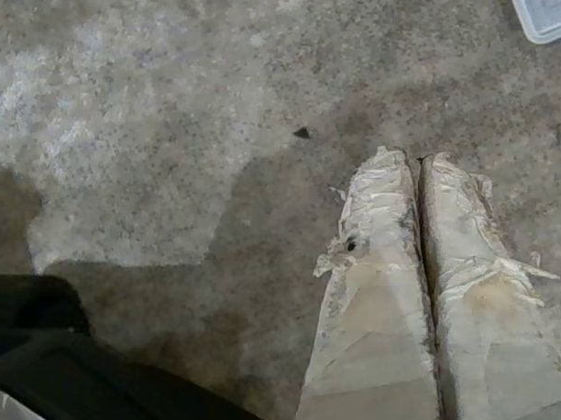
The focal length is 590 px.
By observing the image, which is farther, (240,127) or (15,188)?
(15,188)

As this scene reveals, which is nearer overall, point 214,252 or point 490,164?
point 490,164

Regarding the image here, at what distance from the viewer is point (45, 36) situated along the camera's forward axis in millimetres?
555

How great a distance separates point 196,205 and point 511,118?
29.0 centimetres

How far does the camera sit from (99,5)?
1.774 feet

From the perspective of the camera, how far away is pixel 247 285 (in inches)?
21.76

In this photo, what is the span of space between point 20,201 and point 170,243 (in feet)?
0.479

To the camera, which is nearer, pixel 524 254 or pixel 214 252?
pixel 524 254

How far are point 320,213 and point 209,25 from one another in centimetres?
19.0

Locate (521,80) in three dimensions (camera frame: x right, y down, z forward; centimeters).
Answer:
(20.4, -11.0, 47.6)

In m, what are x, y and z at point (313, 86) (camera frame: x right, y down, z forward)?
(0.030, -0.107, 0.513)

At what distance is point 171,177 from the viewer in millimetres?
552

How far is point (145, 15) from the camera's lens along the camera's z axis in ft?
1.751

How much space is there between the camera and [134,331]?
583mm

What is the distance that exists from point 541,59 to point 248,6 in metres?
0.253

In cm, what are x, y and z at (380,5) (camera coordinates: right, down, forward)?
(8.5, -17.4, 49.1)

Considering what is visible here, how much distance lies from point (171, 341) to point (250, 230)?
134 mm

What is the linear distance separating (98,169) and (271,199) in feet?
0.530

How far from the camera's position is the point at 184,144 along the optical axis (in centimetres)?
54.4

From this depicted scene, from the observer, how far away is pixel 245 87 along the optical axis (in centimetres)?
52.5

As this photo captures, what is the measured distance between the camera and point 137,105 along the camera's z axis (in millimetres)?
548
